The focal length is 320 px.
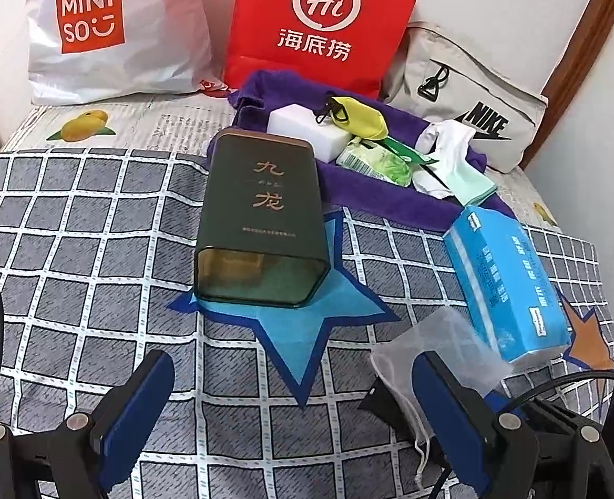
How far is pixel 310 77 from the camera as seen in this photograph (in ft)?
1.349

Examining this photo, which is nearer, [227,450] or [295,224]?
[227,450]

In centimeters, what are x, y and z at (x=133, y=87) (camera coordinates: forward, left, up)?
(31.6, 20.8, 20.1)

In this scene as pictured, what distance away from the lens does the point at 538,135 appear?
0.637 metres

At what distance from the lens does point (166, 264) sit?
0.714 ft

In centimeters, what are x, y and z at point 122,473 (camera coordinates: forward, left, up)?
(5.8, 4.7, -5.7)

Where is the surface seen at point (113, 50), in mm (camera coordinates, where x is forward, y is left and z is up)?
(259, 209, 225)

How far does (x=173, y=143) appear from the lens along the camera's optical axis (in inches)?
12.21

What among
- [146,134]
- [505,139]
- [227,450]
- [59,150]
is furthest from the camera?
[505,139]

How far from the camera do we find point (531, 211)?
47.0cm

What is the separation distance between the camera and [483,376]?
0.735 feet

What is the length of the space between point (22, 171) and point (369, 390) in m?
0.354

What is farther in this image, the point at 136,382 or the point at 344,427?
the point at 344,427

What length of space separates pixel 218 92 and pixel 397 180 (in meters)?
0.270

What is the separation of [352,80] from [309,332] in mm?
363

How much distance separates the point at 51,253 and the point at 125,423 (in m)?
0.199

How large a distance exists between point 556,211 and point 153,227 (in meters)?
0.840

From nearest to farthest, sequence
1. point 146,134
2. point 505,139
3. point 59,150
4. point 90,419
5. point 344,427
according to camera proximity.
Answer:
point 90,419, point 344,427, point 59,150, point 146,134, point 505,139

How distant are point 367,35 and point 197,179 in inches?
11.91

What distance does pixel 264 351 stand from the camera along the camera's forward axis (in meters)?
0.203

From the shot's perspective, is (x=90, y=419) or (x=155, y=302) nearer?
(x=90, y=419)

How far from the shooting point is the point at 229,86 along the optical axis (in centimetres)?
42.1

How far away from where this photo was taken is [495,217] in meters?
0.287
